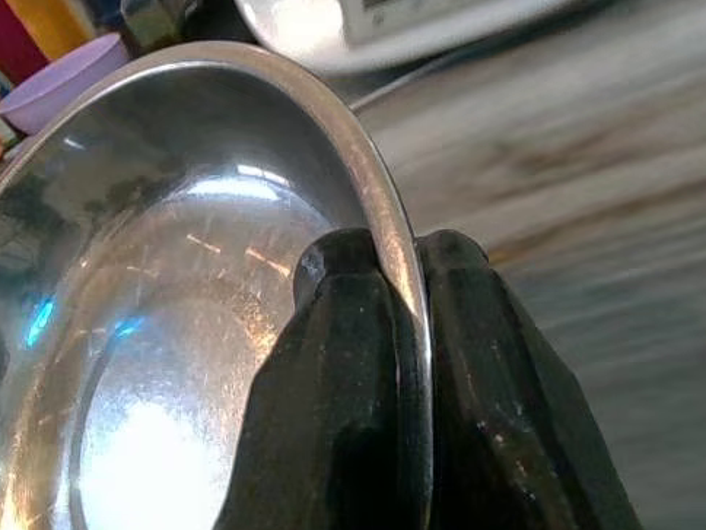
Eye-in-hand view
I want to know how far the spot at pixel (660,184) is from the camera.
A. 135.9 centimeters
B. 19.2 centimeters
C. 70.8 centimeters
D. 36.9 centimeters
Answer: B
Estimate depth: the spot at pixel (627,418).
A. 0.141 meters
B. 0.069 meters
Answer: A
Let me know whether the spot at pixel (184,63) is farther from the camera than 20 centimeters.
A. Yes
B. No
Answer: B
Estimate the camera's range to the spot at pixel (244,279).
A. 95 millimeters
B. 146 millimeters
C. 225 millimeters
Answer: B
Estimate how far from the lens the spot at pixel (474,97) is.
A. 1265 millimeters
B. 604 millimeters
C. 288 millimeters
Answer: C
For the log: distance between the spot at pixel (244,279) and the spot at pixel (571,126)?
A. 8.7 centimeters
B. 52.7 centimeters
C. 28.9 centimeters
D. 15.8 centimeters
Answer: D
